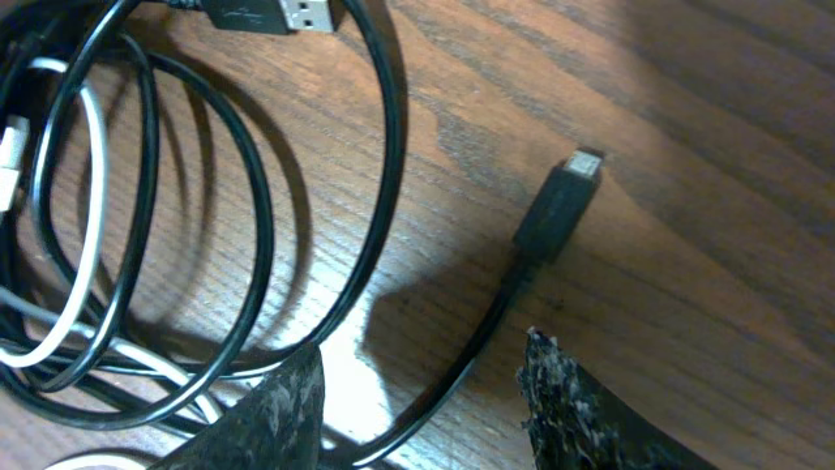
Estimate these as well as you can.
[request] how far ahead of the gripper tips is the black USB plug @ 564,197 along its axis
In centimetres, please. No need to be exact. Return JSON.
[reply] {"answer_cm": 2}
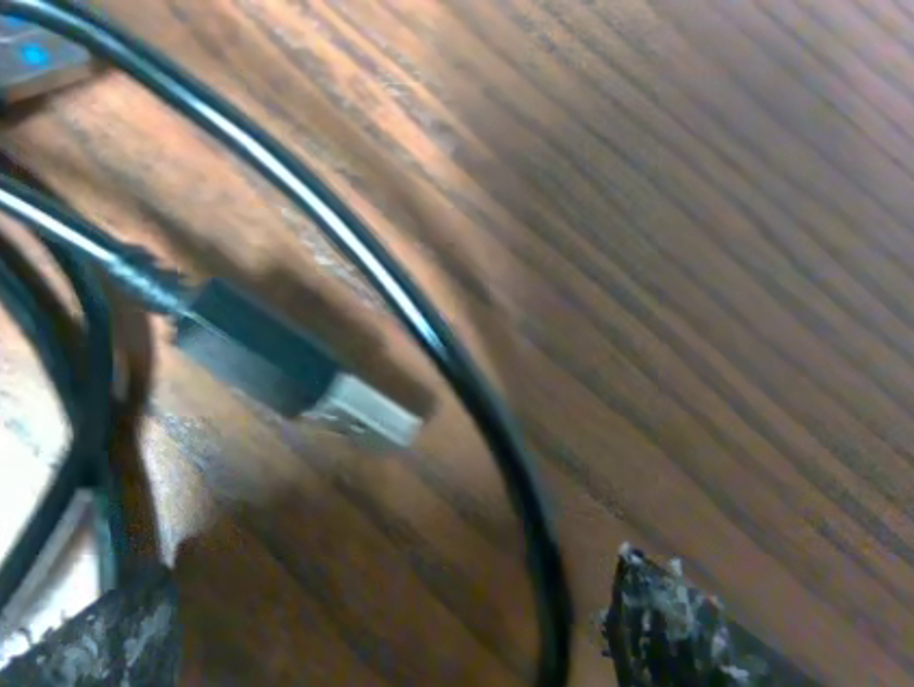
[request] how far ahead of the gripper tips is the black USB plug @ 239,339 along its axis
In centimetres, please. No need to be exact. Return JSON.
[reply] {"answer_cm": 1}
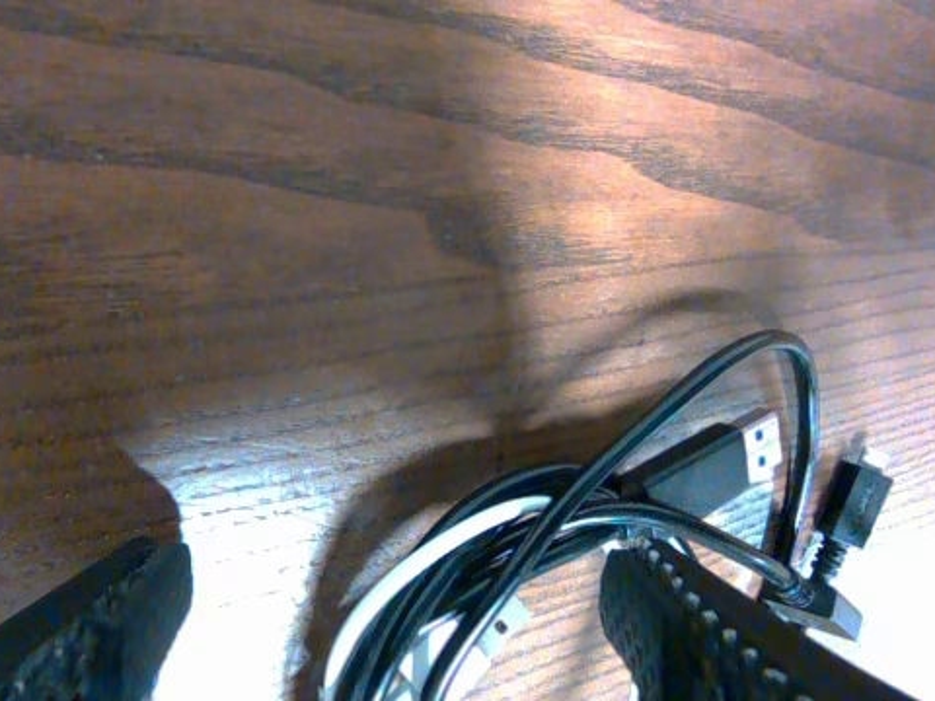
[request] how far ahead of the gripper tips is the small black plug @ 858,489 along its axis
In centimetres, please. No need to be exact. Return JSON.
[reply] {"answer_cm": 6}
